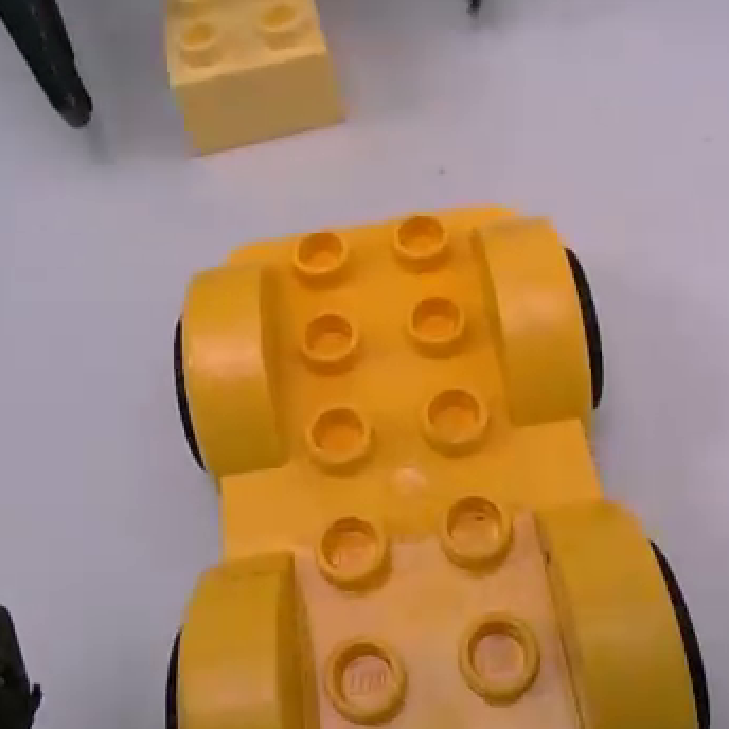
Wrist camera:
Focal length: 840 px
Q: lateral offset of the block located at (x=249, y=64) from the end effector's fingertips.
Left 0.036 meters
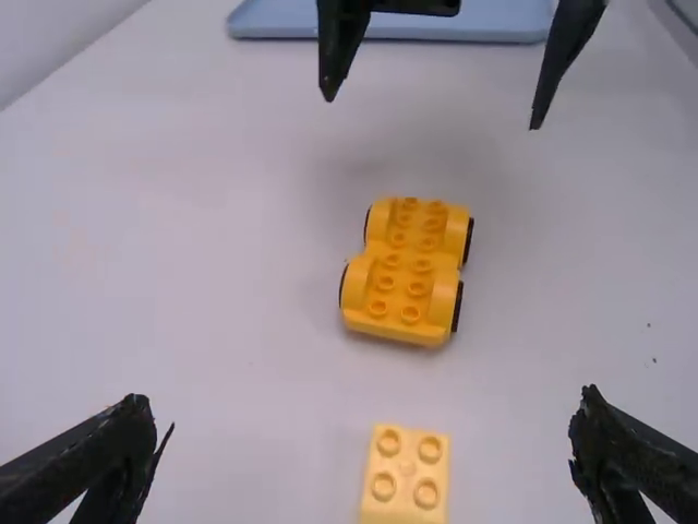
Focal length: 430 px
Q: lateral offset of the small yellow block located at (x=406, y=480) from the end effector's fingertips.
Right 0.017 meters
